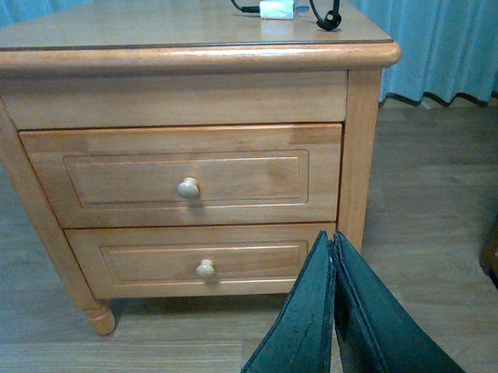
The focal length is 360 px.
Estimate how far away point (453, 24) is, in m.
1.367
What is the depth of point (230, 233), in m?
0.499
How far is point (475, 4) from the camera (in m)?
1.328
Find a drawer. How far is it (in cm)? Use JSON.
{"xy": [107, 177], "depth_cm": 44.4}
